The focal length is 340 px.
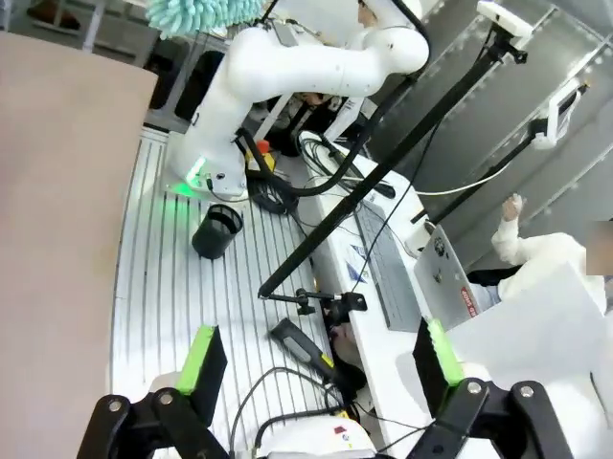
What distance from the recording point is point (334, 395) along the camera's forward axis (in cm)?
70.5

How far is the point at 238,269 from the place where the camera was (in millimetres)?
817

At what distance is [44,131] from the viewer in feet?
1.72

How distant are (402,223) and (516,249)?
25.30 inches

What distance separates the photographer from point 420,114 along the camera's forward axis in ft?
8.67

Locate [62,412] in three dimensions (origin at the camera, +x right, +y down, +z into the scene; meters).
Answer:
(-0.302, 0.200, 0.303)

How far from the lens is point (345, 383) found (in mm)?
712

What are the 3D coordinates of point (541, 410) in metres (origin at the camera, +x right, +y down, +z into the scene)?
(0.063, 0.045, 0.073)

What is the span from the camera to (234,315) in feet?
2.39

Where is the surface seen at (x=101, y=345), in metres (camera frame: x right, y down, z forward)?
(-0.285, 0.133, 0.391)

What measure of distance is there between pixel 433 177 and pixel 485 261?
783mm

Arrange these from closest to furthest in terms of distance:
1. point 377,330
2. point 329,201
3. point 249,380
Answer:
1. point 249,380
2. point 377,330
3. point 329,201

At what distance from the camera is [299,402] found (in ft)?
2.14

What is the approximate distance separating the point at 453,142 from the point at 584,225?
1168mm

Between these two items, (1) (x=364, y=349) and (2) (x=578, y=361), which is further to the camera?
(1) (x=364, y=349)

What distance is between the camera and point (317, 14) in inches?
106.79

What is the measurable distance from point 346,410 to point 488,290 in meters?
1.07

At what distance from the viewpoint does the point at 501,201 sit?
2.15 m

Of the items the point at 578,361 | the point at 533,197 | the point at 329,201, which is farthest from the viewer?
the point at 533,197

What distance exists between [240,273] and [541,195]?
6.632 ft

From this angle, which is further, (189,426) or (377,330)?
(377,330)

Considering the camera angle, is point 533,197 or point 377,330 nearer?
point 377,330

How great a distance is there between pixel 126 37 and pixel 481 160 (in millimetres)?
2532
